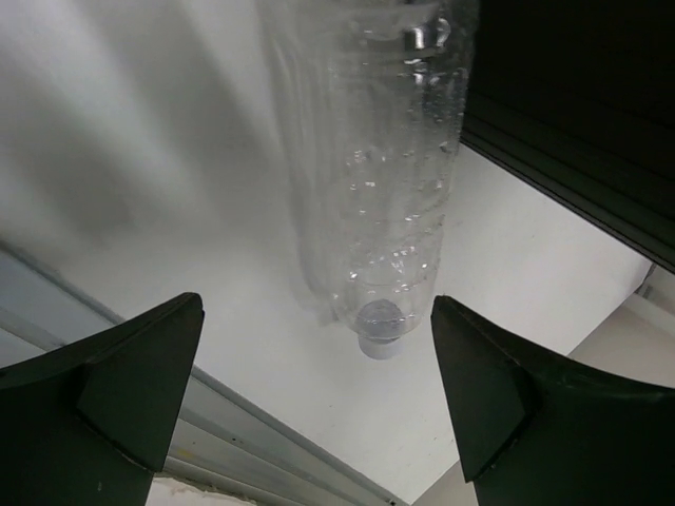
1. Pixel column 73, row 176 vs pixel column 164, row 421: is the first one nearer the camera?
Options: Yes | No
No
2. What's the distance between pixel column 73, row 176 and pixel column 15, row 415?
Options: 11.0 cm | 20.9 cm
11.0 cm
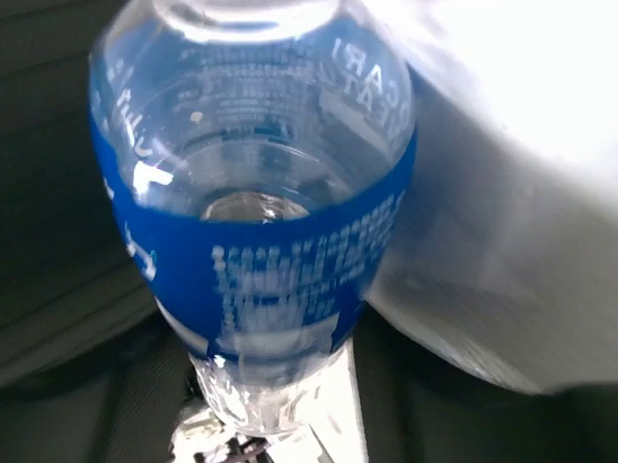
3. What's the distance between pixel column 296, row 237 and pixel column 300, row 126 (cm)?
1.8 cm
